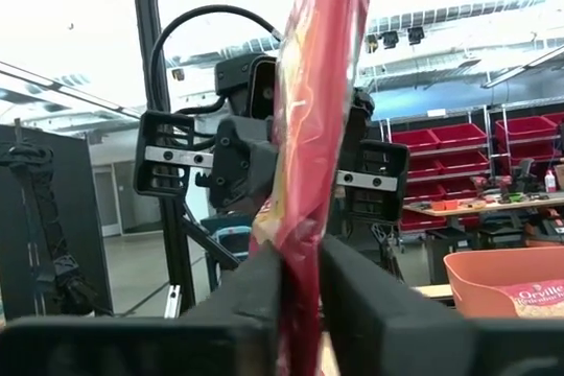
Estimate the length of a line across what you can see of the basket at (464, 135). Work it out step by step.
Physical size: about 52.5 cm
Edge pixels: (437, 138), (483, 132)
Apparent size = sqrt((483 - 437)^2 + (138 - 132)^2) = 46 px
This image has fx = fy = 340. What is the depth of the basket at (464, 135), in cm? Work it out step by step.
Depth = focal length * physical size / apparent size = 340 * 52.5 / 46 = 388.0 cm
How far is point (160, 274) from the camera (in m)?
3.627
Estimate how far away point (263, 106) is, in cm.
24.5
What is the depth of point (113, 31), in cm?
364.5
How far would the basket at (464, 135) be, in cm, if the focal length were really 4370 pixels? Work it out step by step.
Depth = focal length * physical size / apparent size = 4370 * 52.5 / 46 = 4987.5 cm
